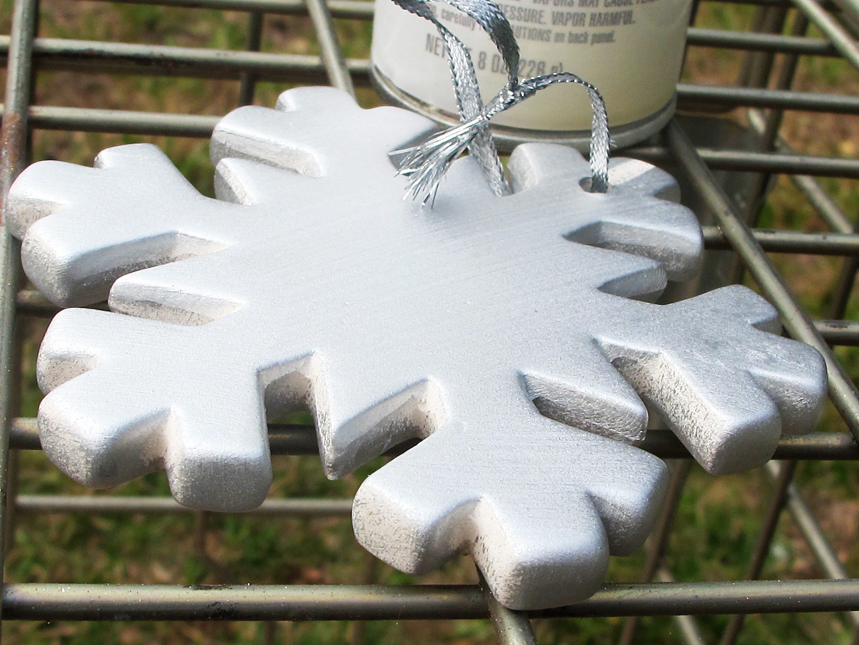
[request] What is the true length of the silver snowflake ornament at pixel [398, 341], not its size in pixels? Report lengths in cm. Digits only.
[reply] 12.5
